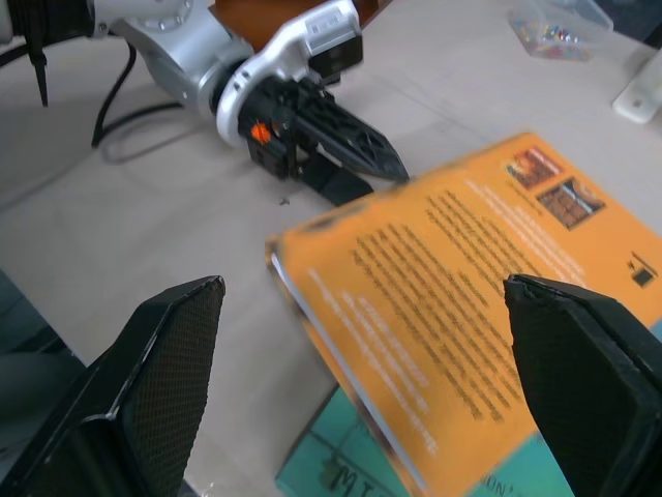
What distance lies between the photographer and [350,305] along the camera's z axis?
0.230 meters

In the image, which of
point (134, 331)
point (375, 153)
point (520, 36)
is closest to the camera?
point (134, 331)

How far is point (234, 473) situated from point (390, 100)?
1.206 feet

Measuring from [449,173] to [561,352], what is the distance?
0.240 metres

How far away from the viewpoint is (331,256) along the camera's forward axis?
24.5 cm

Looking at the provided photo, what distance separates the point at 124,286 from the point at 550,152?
1.137ft

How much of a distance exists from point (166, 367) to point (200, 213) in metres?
0.258

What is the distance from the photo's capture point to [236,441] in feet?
0.767

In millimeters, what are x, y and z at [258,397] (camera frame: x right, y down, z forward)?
(-41, 90, 248)

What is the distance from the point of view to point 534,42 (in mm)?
520

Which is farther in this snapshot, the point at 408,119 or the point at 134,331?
the point at 408,119

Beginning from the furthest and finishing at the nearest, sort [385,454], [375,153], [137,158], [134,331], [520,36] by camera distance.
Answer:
1. [520,36]
2. [137,158]
3. [375,153]
4. [385,454]
5. [134,331]

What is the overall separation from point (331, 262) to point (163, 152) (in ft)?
0.637

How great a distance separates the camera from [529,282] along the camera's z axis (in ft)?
0.300

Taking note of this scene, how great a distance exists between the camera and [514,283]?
9.6cm

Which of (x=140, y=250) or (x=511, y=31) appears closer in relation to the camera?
(x=140, y=250)

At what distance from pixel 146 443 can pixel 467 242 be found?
23.8cm

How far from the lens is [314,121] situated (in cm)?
25.2

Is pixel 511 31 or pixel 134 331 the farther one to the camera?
pixel 511 31

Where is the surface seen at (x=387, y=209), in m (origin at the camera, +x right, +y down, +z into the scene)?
(0.042, -0.026, 0.269)

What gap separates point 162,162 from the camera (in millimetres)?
337

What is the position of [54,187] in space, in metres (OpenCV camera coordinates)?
(-0.211, -0.048, 0.312)

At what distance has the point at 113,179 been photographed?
1.058ft
